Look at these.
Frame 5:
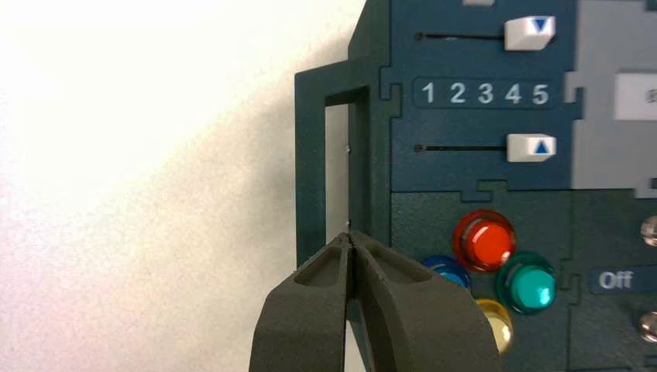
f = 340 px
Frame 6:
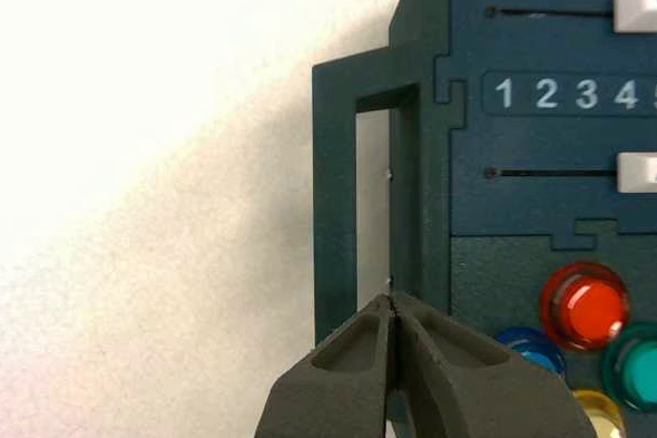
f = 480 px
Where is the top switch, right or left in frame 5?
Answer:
right
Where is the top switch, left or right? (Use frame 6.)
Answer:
right
